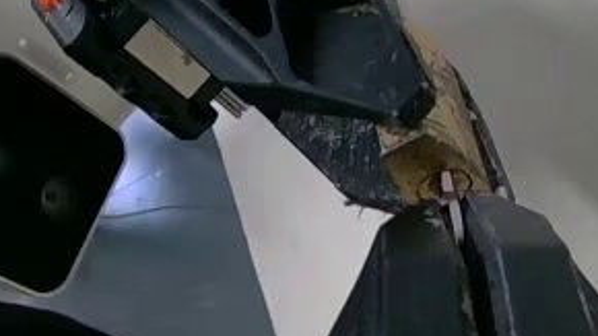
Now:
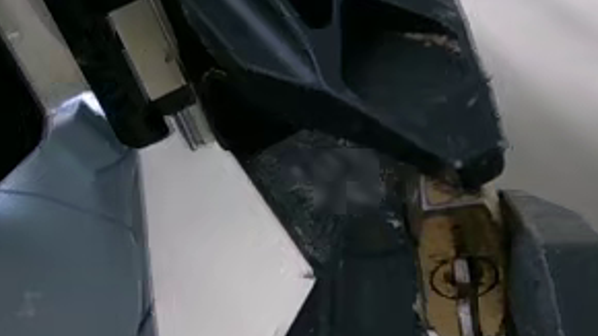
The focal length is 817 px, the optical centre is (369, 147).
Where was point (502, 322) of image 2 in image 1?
on the gripper
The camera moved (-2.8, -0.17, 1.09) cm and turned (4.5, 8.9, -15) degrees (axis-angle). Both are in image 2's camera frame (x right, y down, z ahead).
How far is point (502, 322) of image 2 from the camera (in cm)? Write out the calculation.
Same point in image 1: it moves with the camera, so can't triangulate
Depth by eye ~ 9.1 cm
